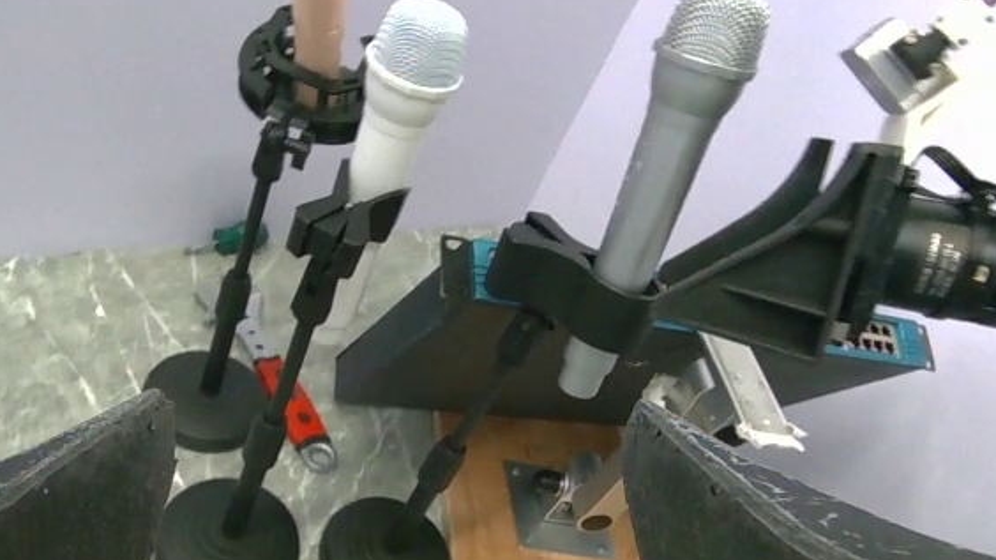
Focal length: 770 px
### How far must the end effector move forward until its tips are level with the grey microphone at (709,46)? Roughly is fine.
0.23 metres

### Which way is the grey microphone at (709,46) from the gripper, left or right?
right

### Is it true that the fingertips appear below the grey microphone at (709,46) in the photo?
yes

